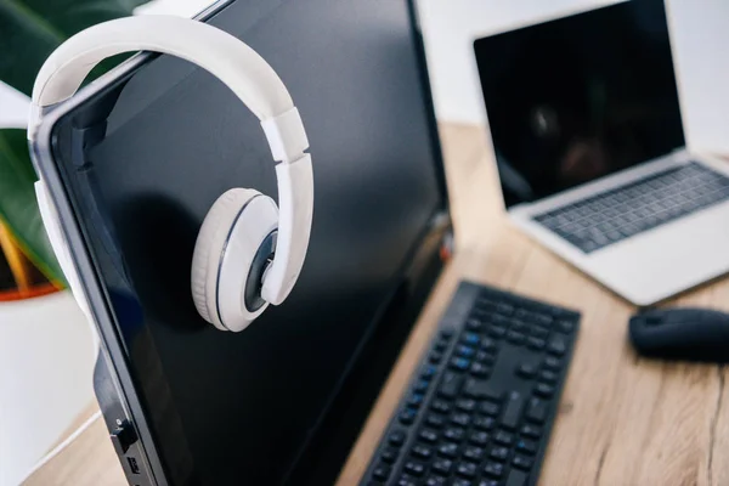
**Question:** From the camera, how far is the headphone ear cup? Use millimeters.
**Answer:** 611

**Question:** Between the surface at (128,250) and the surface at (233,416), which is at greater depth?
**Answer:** surface at (233,416)

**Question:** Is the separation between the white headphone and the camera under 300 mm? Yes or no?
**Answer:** no

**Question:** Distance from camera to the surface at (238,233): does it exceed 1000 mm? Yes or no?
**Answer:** no

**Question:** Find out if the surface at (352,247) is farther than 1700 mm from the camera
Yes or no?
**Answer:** no

